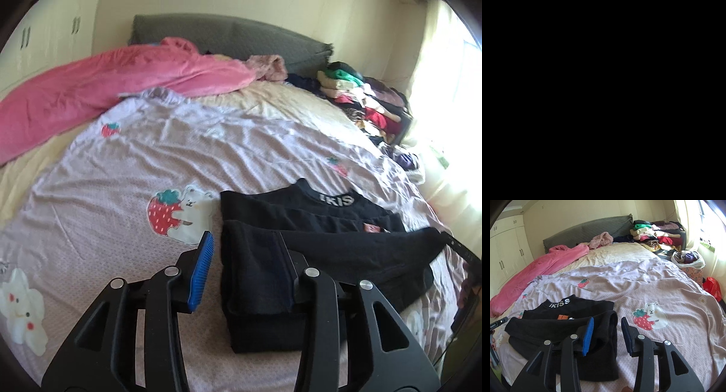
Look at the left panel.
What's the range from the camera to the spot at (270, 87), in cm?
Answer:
111.5 cm
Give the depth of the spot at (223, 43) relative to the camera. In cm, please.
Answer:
138.8 cm
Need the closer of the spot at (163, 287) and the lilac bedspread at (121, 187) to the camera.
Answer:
the spot at (163, 287)
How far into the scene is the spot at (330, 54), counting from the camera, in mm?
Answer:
1416 mm
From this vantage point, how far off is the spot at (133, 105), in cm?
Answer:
44.9 cm
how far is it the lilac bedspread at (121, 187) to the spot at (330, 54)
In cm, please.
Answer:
222.3 cm
